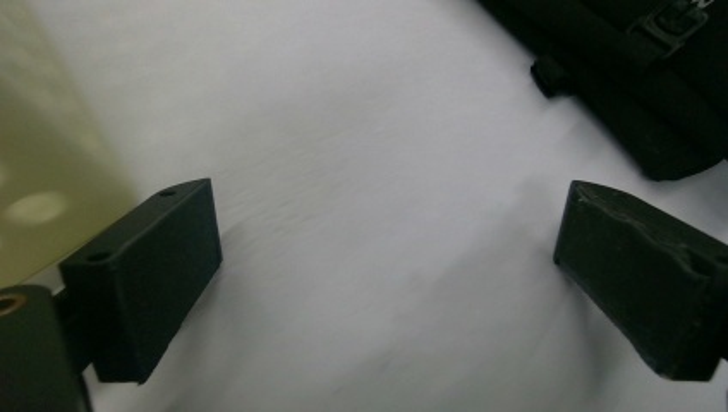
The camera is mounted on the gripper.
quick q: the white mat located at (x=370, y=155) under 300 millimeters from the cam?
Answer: Yes
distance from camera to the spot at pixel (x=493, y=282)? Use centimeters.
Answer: 9.7 centimeters
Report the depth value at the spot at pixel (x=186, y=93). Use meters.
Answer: 0.124 meters
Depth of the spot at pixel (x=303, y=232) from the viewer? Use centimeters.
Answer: 10.3 centimeters
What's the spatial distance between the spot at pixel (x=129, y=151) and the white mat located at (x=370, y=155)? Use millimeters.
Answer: 74 millimeters
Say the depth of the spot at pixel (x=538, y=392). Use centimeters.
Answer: 8.6 centimeters
